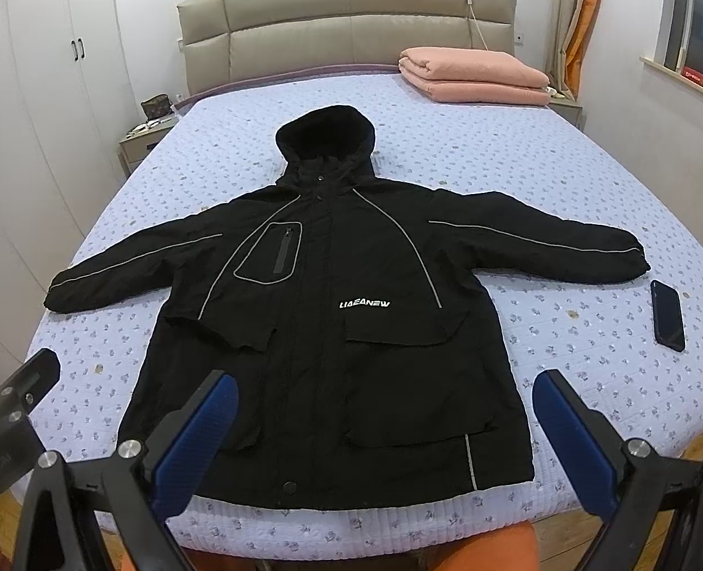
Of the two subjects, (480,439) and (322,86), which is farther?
(322,86)

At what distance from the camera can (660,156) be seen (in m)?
1.088

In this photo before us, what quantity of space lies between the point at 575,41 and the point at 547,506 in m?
2.346

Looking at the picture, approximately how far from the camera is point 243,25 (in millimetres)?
1366

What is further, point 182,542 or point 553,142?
point 553,142

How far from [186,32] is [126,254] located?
5.145 feet

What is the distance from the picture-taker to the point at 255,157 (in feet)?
3.077

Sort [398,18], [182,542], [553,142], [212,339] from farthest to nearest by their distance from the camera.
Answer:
[398,18] → [553,142] → [212,339] → [182,542]

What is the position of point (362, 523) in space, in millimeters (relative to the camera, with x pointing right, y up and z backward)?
(6, -267, -317)

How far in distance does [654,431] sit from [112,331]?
904mm

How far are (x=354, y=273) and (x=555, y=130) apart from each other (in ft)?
3.451

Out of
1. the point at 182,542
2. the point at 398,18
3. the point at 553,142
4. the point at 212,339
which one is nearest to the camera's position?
the point at 182,542

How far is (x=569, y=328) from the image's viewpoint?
46.1cm

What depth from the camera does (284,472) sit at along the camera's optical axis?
1.119 ft

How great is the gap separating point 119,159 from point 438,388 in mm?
2210

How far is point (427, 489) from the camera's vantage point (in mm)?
321

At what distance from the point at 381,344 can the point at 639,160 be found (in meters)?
1.856

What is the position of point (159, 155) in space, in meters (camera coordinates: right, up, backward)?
(-0.724, 0.475, -1.068)

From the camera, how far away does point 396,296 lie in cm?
50.2

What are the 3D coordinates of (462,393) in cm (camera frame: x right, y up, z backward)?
(13.2, -13.2, -38.6)

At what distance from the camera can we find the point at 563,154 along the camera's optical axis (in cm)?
87.9

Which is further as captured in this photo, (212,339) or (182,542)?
(212,339)

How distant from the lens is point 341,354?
43.6 cm
